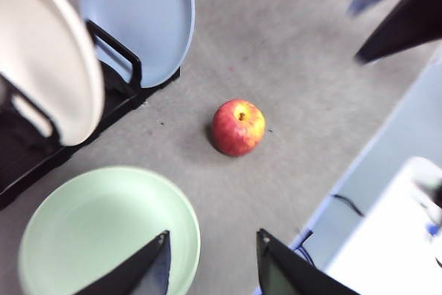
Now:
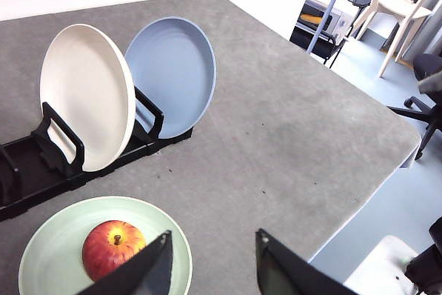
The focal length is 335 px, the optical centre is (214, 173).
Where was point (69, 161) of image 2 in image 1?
[46, 136]
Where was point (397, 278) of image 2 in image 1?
[425, 207]
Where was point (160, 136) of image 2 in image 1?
[143, 85]
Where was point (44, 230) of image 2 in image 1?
[35, 221]
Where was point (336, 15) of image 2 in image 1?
out of view
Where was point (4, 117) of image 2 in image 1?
out of view
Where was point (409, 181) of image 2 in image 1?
[434, 64]
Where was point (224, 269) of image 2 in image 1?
[235, 228]
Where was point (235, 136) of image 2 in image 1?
[231, 64]
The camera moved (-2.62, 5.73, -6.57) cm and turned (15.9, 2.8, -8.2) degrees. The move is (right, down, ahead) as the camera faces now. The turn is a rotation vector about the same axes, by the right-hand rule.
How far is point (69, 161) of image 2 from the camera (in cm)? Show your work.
In image 1: (46, 136)
Lens distortion: small
With the camera's turn undone = (46, 136) rotated by (-15.9, -2.8, 8.2) degrees = (26, 204)
Shift in x = 26 - 69 = -43 px
Pixels from centre = 26 - 214 = -188 px
Depth = (focal length × move right - pixels from centre × move ahead) / shift = (335 × (-2.62) - (-188) × (-6.57)) / (-43) = (-877.7 - 1235.16) / (-43) = -2112.86 / (-43) = 49.1 cm
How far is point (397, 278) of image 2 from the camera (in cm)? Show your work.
In image 1: (425, 207)
Lens distortion: small
With the camera's turn undone = (425, 207) rotated by (-15.9, -2.8, 8.2) degrees = (405, 335)
Shift in y = 335 - 278 = 57 px
Pixels from centre = 335 - 173 = 162 px
Depth = (focal length × move down - pixels from centre × move ahead) / shift = (335 × 5.73 - 162 × (-6.57)) / 57 = (1919.55 - (-1064.34)) / 57 = 2983.89 / 57 = 52.3 cm
